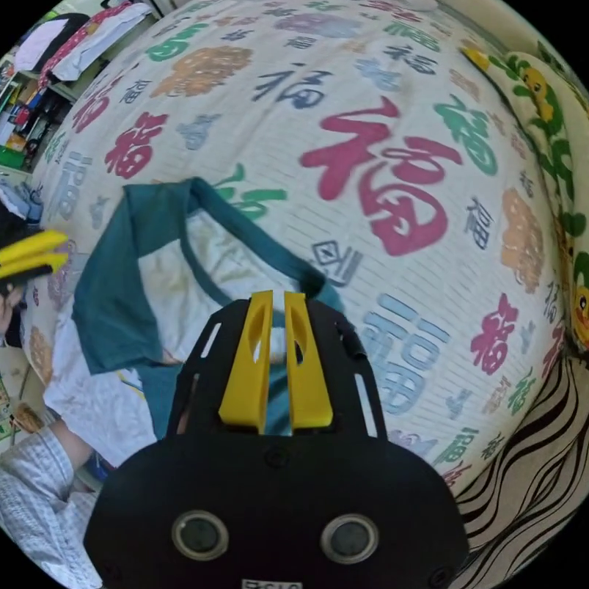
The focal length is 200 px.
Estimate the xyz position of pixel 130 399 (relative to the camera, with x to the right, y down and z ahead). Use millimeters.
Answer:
(-219, 141, 199)

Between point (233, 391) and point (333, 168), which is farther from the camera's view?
point (333, 168)

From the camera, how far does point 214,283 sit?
0.180 meters

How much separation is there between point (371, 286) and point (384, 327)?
0.135 feet

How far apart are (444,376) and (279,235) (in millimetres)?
231

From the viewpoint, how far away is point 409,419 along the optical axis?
0.628 feet

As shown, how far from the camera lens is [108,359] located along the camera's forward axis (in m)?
0.187

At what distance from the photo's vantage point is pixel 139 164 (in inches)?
6.83

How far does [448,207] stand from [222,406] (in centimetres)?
24.8

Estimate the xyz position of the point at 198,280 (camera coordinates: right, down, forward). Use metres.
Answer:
(-0.091, -0.014, 0.181)

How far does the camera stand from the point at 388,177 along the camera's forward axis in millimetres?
167

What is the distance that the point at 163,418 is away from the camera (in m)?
0.197

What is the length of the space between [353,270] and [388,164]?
11.2cm

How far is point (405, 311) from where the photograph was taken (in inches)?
7.07

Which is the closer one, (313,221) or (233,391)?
(233,391)

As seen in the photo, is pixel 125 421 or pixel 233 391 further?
pixel 125 421

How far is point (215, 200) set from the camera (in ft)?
0.562

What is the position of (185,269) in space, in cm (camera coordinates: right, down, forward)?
(-10.5, -2.5, 18.1)

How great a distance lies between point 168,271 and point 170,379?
120 mm

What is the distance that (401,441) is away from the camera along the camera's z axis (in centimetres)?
19.5

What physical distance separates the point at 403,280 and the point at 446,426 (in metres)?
0.210
